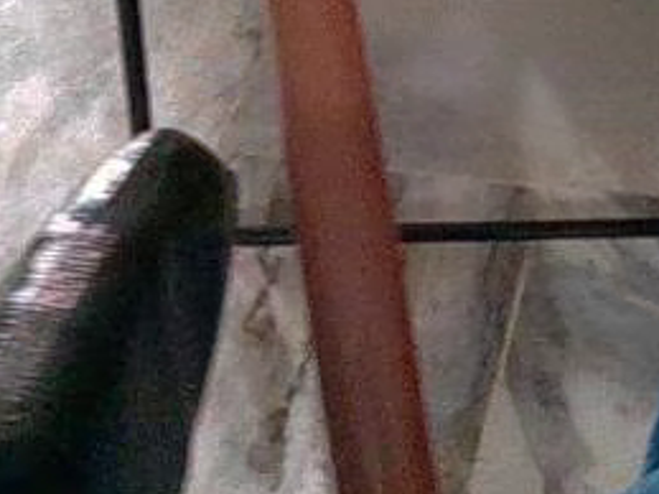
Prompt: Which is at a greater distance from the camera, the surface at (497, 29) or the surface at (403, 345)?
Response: the surface at (497, 29)

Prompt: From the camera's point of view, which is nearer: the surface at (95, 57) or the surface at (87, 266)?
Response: the surface at (87, 266)

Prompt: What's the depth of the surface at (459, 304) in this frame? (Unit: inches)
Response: 32.7 inches

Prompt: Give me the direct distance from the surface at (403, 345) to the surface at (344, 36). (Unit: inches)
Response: 1.4 inches

